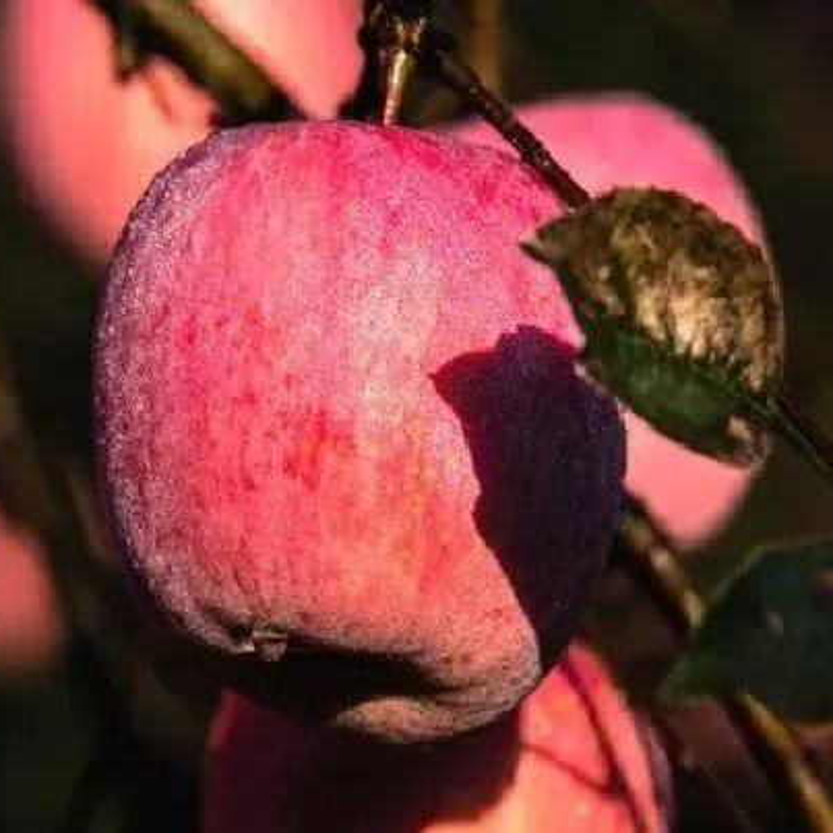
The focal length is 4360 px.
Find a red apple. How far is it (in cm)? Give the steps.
Pixel: (356, 426)
Endpoints: (257, 129), (449, 730)
Size in pixels = √((449 − 257)² + (730 − 129)²) = 631 px
Actual size ≈ 8.0 cm
Depth = focal length × actual size ÷ size in pixels = 4360 × 8.0 ÷ 631 = 55.3 cm
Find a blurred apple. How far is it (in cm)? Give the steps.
Pixel: (664, 164)
Endpoints: (614, 94), (705, 544)
Size in pixels = √((705 − 614)² + (544 − 94)²) = 459 px
Actual size ≈ 8.0 cm
Depth = focal length × actual size ÷ size in pixels = 4360 × 8.0 ÷ 459 = 76.0 cm
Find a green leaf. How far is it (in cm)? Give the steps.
Pixel: (672, 315)
Endpoints: (592, 201), (767, 451)
Size in pixels = √((767 − 592)² + (451 − 201)²) = 305 px
Actual size ≈ 3.7 cm
Depth = focal length × actual size ÷ size in pixels = 4360 × 3.7 ÷ 305 = 52.9 cm
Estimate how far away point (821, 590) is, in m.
0.53
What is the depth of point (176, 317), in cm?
55.7
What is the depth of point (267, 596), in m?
0.55
